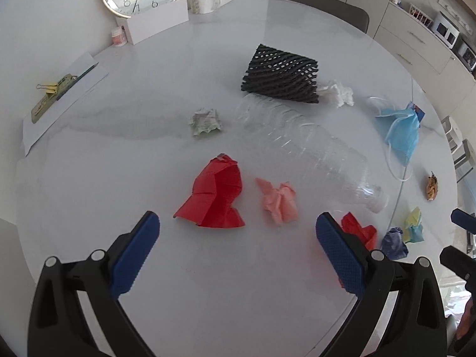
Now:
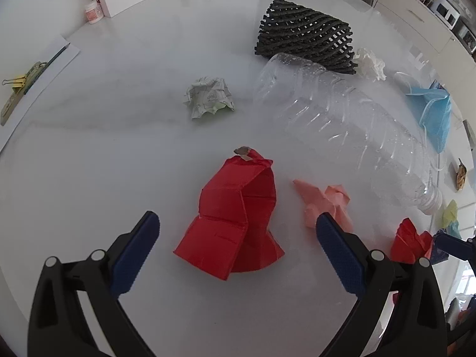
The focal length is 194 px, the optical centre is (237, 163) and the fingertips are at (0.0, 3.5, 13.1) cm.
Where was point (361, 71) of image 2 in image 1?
[329, 100]
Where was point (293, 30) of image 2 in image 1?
[269, 71]
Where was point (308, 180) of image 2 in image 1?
[265, 178]
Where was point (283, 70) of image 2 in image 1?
[251, 105]
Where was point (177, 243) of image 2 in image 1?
[176, 210]
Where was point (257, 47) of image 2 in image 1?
[243, 85]
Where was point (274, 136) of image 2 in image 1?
[246, 149]
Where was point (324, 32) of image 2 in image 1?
[294, 71]
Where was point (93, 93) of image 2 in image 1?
[120, 110]
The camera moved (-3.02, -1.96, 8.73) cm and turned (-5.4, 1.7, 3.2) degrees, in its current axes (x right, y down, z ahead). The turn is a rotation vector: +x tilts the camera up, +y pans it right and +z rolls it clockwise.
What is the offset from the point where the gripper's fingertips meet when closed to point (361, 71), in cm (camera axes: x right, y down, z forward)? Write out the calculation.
Match in image 1: (329, 100)
Lens distortion: too large to triangulate
Depth by eye ≈ 20.3 cm
Right of the camera ≈ 17.0 cm
Down from the camera ≈ -12.5 cm
From the fingertips = (right, down, depth) - fingertips = (17.0, -12.5, 20.3) - (0.0, 3.5, 13.1) = (17.0, -16.0, 7.2) cm
Between the fingers? no
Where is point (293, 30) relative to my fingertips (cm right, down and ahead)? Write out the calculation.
Match in image 1: (269, 71)
Lens distortion: too large to triangulate
Depth by eye ≈ 17.4 cm
Right of the camera ≈ 6.4 cm
Down from the camera ≈ -14.9 cm
From the fingertips = (right, down, depth) - fingertips = (6.4, -14.9, 17.4) - (0.0, 3.5, 13.1) = (6.4, -18.4, 4.3) cm
Between the fingers? no
